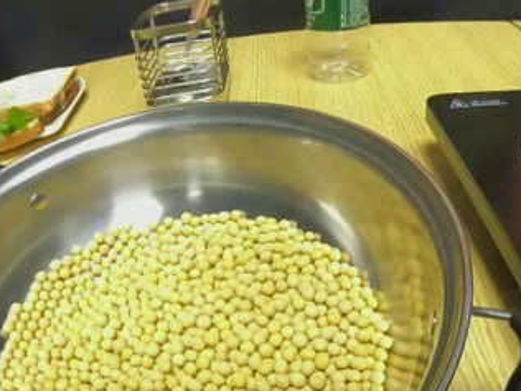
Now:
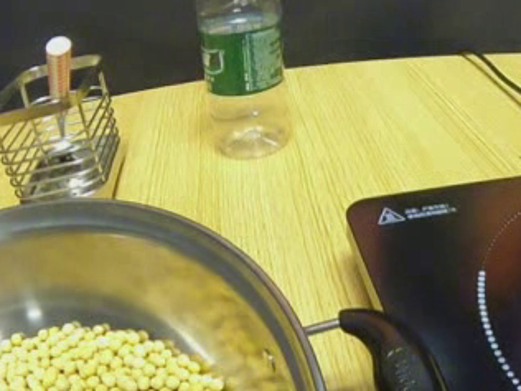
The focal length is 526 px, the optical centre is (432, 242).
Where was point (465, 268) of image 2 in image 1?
[514, 135]
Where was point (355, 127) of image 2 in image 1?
[422, 66]
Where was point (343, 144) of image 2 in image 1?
[413, 77]
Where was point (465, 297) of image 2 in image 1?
[516, 159]
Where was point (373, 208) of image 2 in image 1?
[445, 99]
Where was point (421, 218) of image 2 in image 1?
[482, 107]
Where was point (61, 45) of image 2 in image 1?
out of view
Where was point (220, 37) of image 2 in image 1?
out of view
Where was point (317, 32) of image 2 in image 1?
out of view
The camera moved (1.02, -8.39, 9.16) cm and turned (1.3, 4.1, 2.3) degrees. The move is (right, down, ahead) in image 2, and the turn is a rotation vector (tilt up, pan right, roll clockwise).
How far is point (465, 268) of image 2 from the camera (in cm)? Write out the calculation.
Match in image 1: (514, 135)
Lens distortion: too large to triangulate
Depth ≈ 23.7 cm
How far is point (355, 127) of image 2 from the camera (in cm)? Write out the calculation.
Match in image 1: (422, 66)
Lens distortion: too large to triangulate
Depth ≈ 44.5 cm
